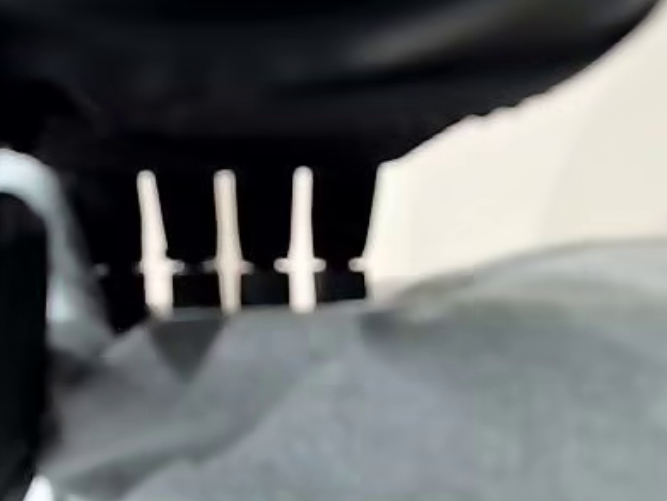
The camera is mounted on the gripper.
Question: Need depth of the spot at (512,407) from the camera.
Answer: 133 millimeters

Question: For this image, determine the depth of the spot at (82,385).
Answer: 110 millimeters

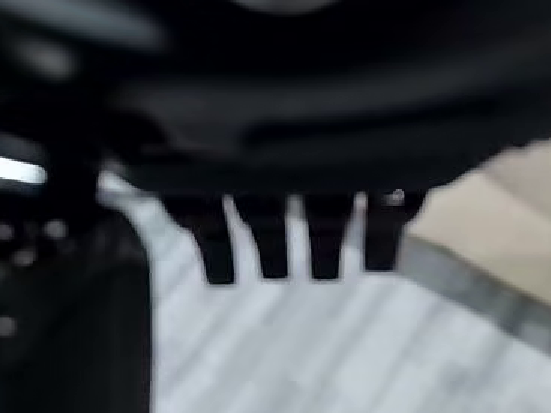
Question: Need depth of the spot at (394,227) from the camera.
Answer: 134 millimeters

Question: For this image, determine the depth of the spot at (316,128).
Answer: 61 millimeters

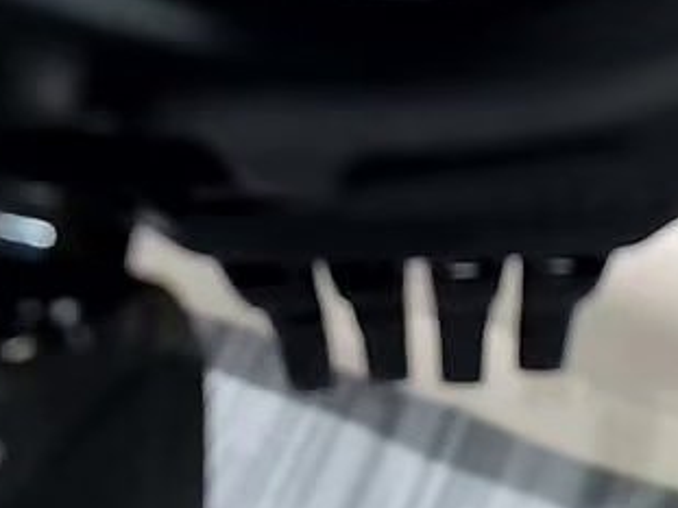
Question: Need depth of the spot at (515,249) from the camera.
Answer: 76 millimeters

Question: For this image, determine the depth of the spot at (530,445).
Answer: 678 millimeters

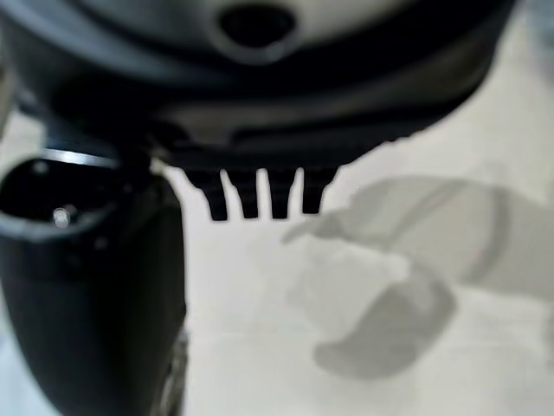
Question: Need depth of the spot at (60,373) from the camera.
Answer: 74 millimeters

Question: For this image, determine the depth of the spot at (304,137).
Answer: 62 millimeters

